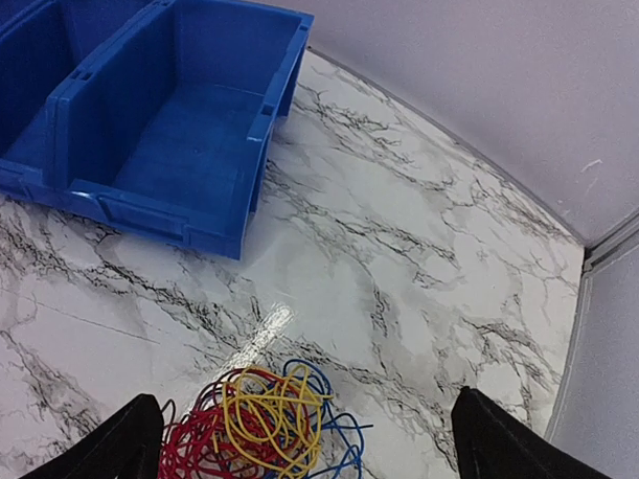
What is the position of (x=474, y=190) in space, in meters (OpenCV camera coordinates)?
(0.185, -0.057, 0.402)

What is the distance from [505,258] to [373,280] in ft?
0.546

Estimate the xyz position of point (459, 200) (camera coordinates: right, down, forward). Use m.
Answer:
(0.159, -0.044, 0.386)

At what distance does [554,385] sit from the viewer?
0.961ft

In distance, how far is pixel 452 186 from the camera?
0.396m

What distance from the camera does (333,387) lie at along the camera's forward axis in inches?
9.91

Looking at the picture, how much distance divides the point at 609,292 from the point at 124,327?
550 millimetres

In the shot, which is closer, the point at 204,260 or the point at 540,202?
the point at 204,260

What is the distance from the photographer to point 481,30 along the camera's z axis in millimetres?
352

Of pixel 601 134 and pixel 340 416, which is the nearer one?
pixel 340 416

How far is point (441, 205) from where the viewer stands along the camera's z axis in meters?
0.374

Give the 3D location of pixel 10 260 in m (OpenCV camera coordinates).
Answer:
(-0.265, 0.019, 0.230)

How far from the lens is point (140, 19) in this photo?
257 millimetres

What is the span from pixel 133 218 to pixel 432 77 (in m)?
0.403

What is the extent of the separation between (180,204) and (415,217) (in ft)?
0.742

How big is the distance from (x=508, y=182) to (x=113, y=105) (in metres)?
0.461

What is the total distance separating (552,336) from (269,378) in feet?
0.980

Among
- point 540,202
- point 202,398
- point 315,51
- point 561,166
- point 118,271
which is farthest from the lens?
point 315,51

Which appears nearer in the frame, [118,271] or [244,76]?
[118,271]

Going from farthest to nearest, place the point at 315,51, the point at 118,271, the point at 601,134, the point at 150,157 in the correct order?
the point at 315,51
the point at 601,134
the point at 150,157
the point at 118,271

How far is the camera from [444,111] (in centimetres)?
46.0

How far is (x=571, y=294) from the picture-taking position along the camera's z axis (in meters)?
0.360

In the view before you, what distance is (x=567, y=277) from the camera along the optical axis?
372 millimetres
